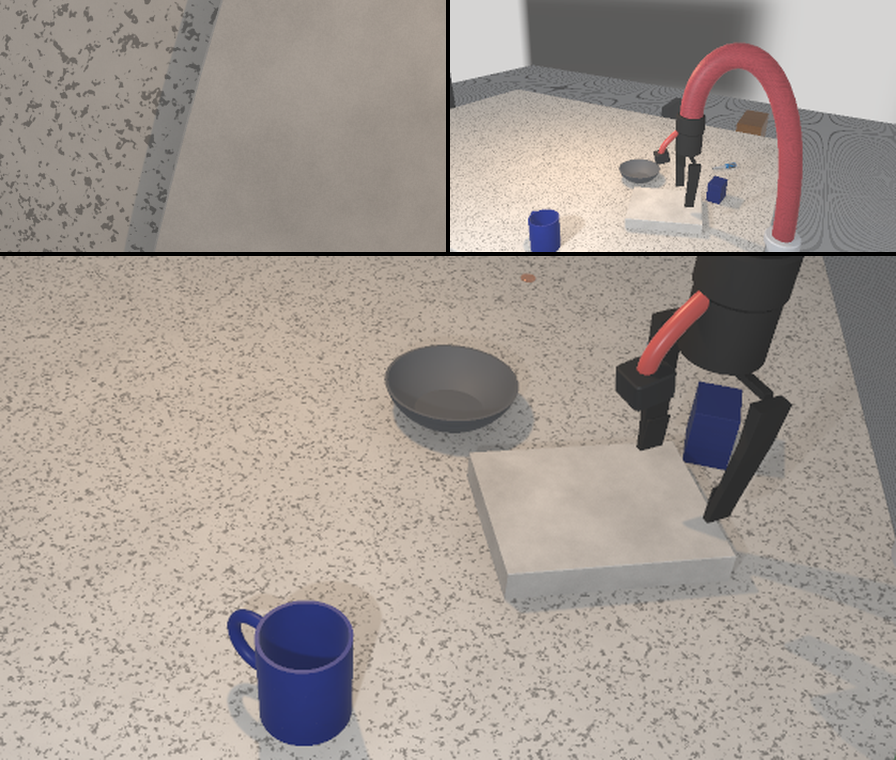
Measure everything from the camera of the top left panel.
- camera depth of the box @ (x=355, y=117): 160 millimeters.
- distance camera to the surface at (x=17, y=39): 187 millimeters.
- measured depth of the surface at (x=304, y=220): 166 millimeters.
